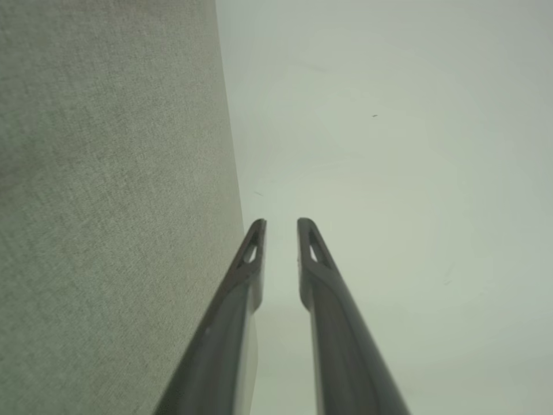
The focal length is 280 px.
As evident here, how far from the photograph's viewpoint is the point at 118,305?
0.18 metres

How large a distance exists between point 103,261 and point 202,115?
21.8 cm

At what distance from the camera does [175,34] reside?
0.883 ft

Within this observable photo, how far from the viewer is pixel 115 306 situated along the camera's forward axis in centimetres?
18.2

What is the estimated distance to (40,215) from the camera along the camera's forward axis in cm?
13.4

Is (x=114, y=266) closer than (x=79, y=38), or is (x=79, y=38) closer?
(x=79, y=38)

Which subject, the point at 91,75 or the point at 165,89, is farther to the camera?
the point at 165,89

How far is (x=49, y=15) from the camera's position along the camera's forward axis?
0.445 ft

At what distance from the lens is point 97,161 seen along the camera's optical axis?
0.17 m

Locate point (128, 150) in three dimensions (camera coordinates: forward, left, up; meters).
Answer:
(0.196, 0.104, 0.040)

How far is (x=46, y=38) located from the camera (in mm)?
135

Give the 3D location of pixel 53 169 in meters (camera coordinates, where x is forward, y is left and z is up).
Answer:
(0.140, 0.114, 0.019)

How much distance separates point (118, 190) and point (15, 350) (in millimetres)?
103

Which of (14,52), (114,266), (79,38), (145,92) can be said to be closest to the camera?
(14,52)

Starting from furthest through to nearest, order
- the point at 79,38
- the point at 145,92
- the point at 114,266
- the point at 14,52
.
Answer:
1. the point at 145,92
2. the point at 114,266
3. the point at 79,38
4. the point at 14,52

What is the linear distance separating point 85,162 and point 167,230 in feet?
0.33

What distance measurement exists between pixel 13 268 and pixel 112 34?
0.15 meters

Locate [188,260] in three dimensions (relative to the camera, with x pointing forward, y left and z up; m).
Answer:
(0.284, 0.091, -0.055)

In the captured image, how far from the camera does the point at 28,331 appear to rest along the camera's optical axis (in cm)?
12.7

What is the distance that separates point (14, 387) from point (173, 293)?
0.14 metres

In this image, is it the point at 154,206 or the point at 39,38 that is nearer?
the point at 39,38

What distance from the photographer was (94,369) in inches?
6.51

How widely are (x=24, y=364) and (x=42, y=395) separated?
2.3 centimetres
